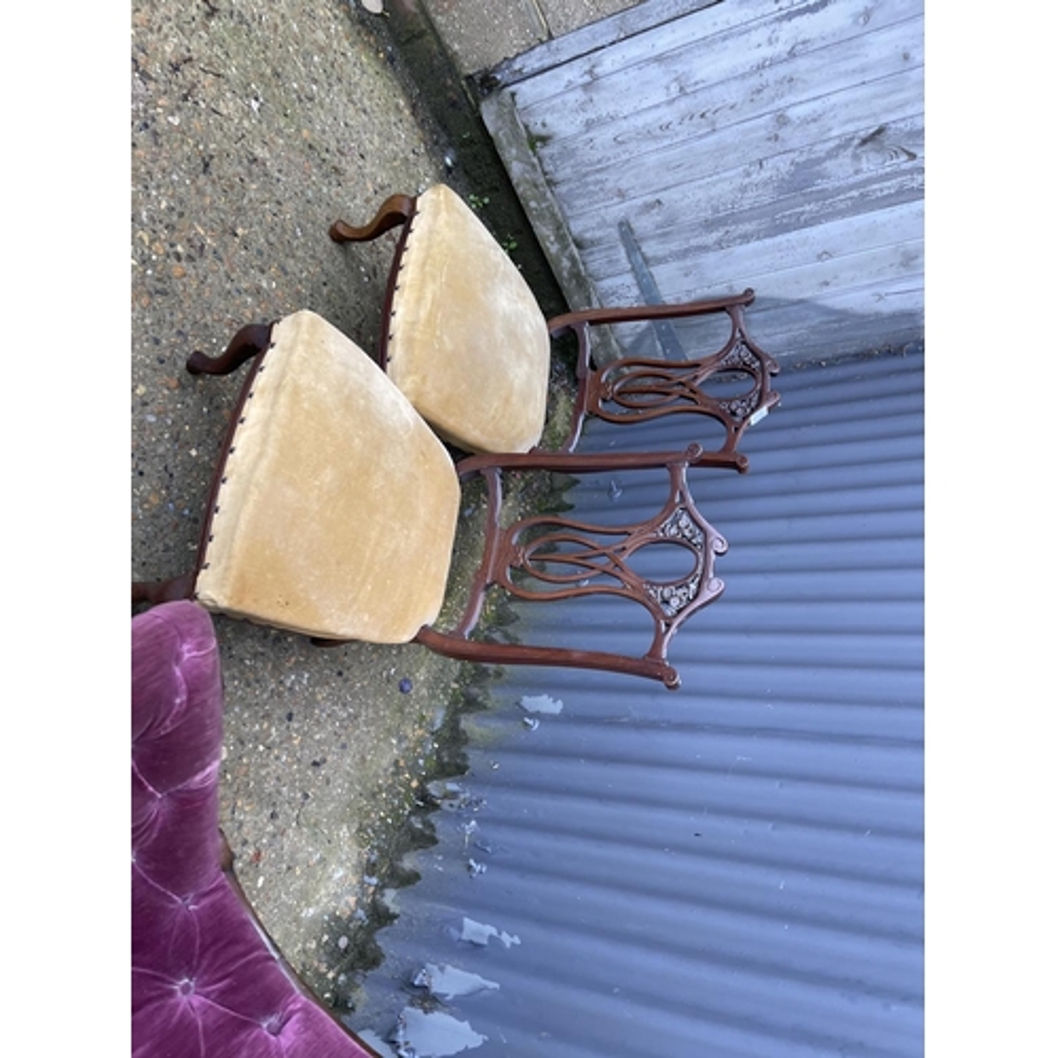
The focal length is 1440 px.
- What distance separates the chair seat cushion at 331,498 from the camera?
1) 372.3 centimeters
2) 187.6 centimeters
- 2)
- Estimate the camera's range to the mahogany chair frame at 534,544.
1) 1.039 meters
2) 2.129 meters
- 2)
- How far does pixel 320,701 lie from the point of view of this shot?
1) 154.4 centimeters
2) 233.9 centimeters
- 2)
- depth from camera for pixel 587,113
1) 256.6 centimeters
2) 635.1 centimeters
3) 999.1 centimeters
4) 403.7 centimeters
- 1)
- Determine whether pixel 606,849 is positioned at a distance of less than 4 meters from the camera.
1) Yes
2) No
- 1)
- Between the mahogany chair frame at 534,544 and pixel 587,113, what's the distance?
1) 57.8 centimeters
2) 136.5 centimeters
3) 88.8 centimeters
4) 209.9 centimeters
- 3)
